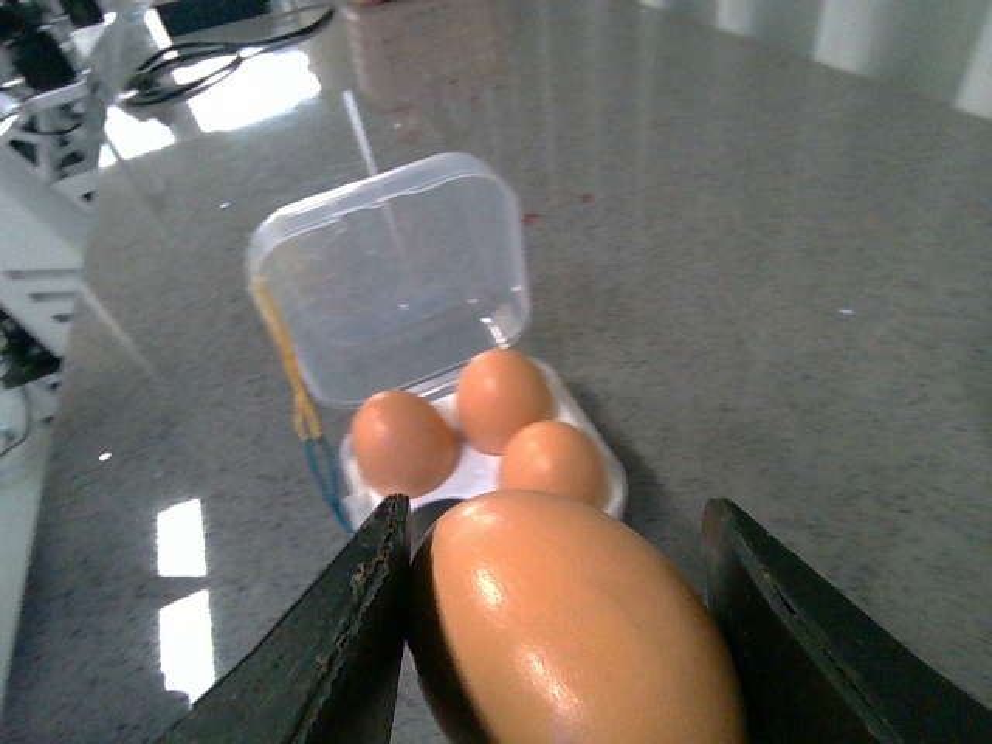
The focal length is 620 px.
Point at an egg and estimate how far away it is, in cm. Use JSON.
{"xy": [560, 631], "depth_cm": 7.5}
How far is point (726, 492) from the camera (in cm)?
26.5
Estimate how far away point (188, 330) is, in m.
0.426
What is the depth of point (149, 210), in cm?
59.3
